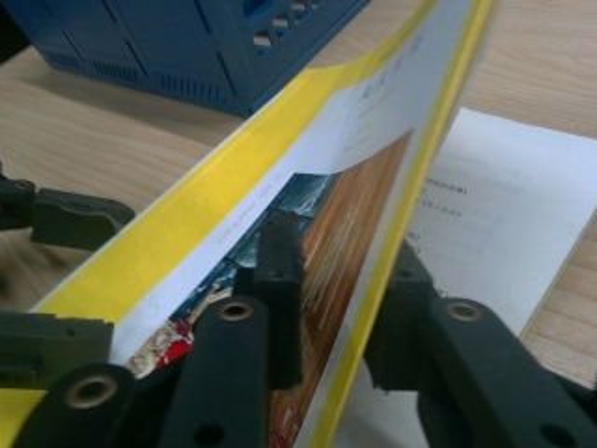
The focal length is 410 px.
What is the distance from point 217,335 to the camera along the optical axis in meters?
0.064

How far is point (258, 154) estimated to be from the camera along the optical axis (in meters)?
0.187

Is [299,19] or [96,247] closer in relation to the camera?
[96,247]

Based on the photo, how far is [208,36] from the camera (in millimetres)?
193

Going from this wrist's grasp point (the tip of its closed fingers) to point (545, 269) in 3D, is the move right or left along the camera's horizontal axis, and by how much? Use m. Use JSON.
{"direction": "right", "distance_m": 0.073}

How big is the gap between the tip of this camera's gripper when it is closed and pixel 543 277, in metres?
0.075

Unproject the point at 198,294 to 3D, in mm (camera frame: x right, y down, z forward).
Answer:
(-37, 26, 148)

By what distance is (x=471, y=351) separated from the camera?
2.41 inches

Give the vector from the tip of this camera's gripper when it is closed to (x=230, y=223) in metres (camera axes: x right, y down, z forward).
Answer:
(-0.034, -0.009, 0.053)

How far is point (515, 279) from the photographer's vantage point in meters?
0.133

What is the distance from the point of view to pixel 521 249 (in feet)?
0.455

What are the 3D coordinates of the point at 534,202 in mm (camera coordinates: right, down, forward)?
(86, -8, 148)

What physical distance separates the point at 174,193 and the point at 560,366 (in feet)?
0.506

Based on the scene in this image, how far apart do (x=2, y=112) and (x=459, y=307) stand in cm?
38.8

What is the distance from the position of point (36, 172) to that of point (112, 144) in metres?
0.054

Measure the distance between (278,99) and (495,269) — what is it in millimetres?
131

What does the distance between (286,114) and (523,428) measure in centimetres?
17.6

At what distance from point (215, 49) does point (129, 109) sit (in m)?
0.105

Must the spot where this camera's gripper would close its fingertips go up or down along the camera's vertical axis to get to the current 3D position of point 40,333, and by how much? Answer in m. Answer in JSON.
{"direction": "down", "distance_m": 0.022}

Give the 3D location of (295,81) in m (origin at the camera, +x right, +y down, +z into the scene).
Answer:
(-0.002, -0.076, 0.216)

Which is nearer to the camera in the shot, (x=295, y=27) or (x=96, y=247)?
(x=96, y=247)

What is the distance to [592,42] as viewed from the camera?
19.6 centimetres

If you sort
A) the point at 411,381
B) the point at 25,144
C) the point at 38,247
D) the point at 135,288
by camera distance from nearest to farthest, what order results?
the point at 411,381, the point at 135,288, the point at 38,247, the point at 25,144

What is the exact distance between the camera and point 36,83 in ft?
1.145

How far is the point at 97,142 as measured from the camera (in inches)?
10.08

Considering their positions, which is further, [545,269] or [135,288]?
[135,288]

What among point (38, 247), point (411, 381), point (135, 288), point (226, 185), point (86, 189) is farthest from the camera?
point (86, 189)
